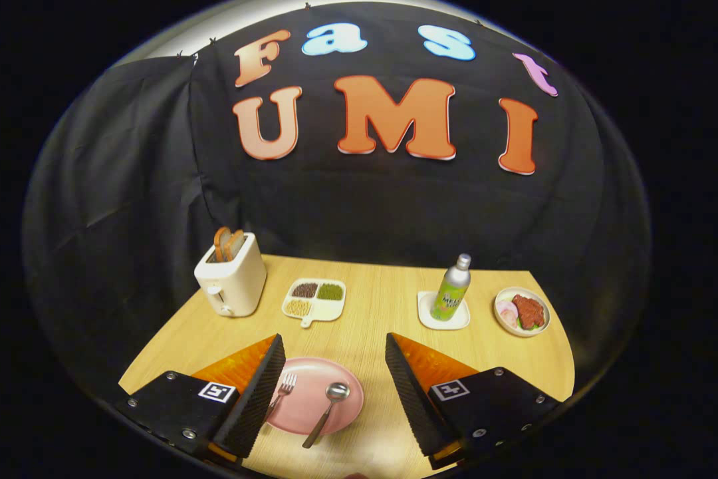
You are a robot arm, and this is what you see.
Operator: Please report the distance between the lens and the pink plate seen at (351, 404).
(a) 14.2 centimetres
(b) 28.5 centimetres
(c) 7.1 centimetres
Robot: (b) 28.5 centimetres
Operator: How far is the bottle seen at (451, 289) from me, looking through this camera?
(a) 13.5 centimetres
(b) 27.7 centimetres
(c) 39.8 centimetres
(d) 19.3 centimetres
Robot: (c) 39.8 centimetres
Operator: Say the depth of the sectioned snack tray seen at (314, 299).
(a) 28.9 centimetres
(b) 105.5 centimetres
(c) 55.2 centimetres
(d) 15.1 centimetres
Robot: (c) 55.2 centimetres
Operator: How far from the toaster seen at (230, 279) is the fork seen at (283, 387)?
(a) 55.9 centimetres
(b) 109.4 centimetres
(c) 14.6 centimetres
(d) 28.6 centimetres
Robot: (d) 28.6 centimetres
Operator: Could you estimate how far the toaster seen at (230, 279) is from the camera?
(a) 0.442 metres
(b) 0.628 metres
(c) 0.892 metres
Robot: (a) 0.442 metres
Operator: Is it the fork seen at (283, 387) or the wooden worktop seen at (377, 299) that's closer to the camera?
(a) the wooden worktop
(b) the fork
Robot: (b) the fork
